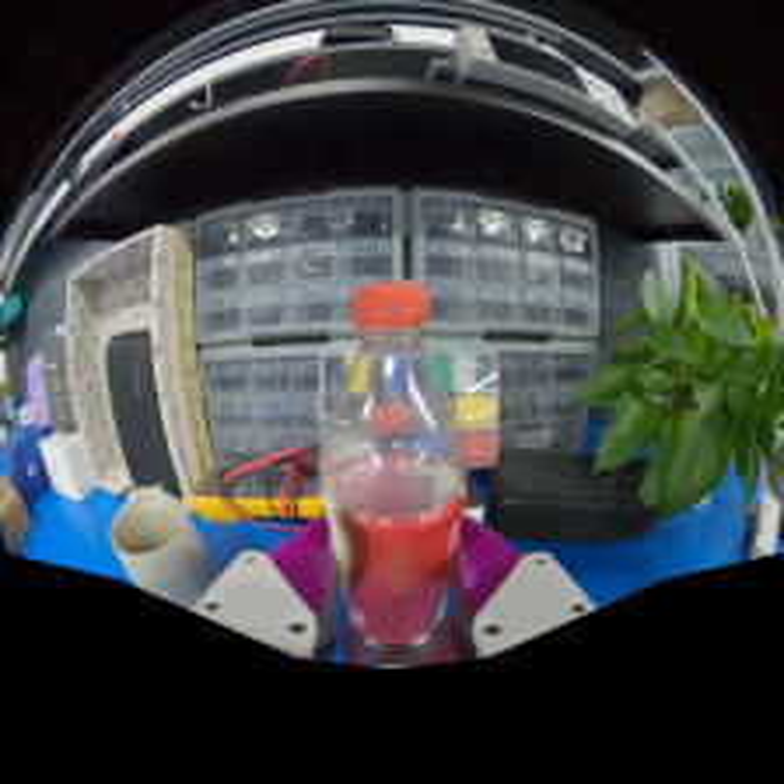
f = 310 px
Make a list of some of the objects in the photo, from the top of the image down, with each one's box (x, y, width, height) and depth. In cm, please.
- clear plastic drawer cabinet: [410, 189, 188, 151], 34.0 cm
- clear plastic drawer cabinet: [196, 189, 210, 157], 32.9 cm
- clear plastic drawer cabinet: [497, 343, 98, 109], 38.2 cm
- clear plastic drawer cabinet: [200, 346, 118, 120], 36.5 cm
- black case: [486, 448, 172, 94], 24.8 cm
- yellow multimeter: [189, 466, 137, 59], 29.8 cm

